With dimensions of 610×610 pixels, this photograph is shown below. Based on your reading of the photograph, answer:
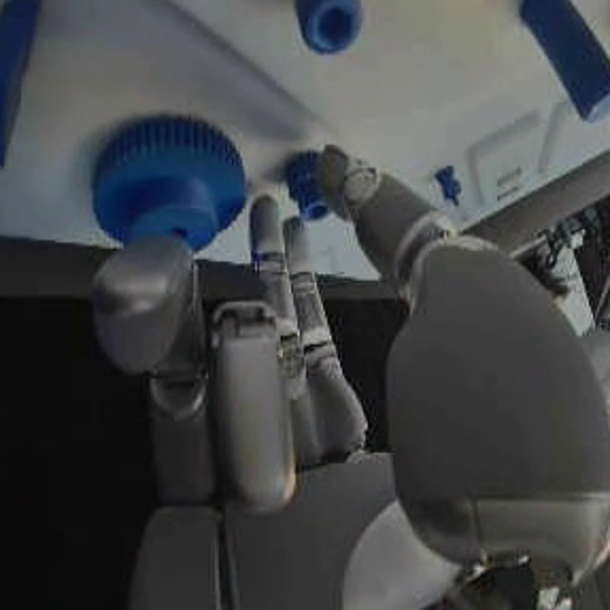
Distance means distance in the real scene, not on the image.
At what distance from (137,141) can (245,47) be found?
0.044 metres

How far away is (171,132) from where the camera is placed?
0.085 meters

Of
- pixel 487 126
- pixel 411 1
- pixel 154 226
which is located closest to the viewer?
pixel 411 1

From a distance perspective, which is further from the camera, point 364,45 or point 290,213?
point 290,213

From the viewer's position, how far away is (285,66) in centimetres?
7.1

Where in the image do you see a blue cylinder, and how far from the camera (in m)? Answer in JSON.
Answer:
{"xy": [570, 47], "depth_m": 0.043}

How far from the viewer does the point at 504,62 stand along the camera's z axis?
76 mm

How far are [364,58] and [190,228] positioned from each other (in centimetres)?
7.8

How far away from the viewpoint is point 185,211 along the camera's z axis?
0.320 ft

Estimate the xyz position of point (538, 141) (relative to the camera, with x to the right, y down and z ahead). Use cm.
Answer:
(16.0, -9.5, 14.3)

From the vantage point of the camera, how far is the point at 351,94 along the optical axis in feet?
0.285

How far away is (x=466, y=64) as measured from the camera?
0.254 feet

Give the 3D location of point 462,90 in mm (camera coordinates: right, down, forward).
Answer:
(60, -70, 90)

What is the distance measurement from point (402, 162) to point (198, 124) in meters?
0.110

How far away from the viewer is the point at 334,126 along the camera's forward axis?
111 millimetres

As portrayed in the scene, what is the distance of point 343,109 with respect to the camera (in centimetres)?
9.3

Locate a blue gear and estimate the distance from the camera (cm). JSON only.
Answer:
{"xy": [168, 179], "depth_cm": 9.3}

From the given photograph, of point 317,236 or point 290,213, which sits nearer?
point 290,213

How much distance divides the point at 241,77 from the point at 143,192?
46mm
